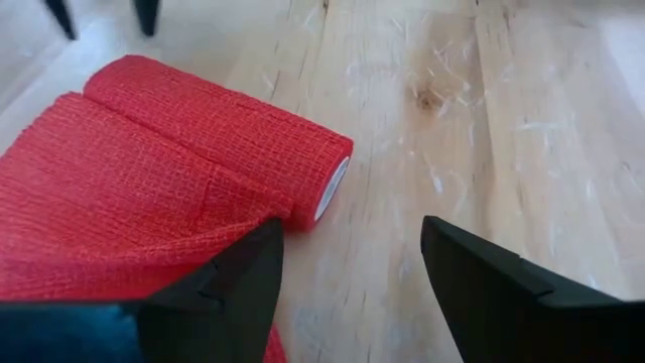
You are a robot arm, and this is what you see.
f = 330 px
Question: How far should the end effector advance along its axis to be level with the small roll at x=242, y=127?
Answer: 19mm.

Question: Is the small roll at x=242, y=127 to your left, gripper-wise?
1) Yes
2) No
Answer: 1) Yes

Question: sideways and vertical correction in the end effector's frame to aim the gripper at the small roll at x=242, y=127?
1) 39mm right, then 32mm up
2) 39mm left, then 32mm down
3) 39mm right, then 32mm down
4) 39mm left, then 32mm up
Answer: 4) 39mm left, then 32mm up

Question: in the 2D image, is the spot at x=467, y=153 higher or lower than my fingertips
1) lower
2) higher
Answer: 2) higher

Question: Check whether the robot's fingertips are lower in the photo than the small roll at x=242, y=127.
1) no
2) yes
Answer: 2) yes

